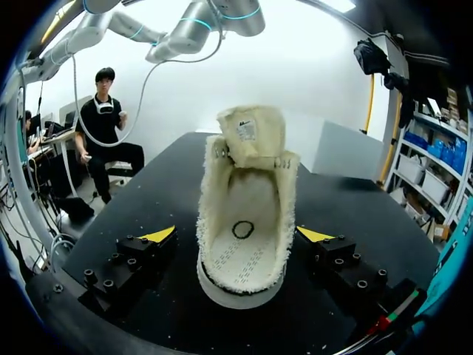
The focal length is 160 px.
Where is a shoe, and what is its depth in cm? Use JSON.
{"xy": [247, 214], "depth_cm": 19.7}
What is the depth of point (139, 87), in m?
1.189
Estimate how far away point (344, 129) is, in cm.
32.3
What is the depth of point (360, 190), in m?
0.315
